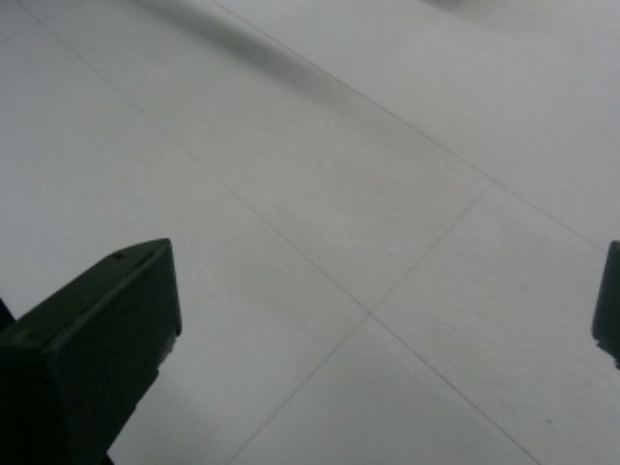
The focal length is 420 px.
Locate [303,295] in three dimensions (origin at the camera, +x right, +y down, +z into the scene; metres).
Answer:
(-0.003, 0.028, 0.187)

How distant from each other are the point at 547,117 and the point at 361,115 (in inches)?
3.97

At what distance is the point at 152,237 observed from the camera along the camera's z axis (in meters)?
0.21

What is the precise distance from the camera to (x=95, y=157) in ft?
0.78

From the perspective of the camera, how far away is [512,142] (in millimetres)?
212

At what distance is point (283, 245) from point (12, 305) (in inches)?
4.92

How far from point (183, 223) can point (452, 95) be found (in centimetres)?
16.1

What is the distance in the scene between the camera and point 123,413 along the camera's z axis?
74 mm

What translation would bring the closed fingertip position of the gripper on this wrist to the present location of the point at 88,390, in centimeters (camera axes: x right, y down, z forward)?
(-5.1, 1.7, -4.6)

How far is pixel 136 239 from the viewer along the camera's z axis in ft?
0.69

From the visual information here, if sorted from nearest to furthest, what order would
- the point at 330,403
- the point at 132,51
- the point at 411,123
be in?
the point at 330,403, the point at 411,123, the point at 132,51

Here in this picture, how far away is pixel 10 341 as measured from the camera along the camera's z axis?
0.06 metres

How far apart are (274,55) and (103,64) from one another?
0.355 ft

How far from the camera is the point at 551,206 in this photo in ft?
0.63

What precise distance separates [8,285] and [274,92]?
16.5 cm

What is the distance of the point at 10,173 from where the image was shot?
9.46 inches

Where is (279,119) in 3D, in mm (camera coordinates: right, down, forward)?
(-16, -63, 238)

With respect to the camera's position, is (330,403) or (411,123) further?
(411,123)

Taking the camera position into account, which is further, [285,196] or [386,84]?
[386,84]

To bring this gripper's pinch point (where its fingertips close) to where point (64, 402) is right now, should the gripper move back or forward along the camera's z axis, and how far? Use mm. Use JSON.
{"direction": "back", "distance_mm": 51}

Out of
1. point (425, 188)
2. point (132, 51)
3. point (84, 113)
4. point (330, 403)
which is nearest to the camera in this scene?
point (330, 403)

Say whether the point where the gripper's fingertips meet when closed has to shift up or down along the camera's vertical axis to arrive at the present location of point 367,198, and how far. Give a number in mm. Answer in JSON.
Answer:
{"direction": "up", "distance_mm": 23}

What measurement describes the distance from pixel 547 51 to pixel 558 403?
0.20 metres

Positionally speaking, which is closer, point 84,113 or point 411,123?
point 411,123

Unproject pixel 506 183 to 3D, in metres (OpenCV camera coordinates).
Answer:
(0.098, -0.024, 0.201)

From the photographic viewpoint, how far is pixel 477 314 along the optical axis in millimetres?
173

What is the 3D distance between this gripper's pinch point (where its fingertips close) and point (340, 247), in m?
0.09
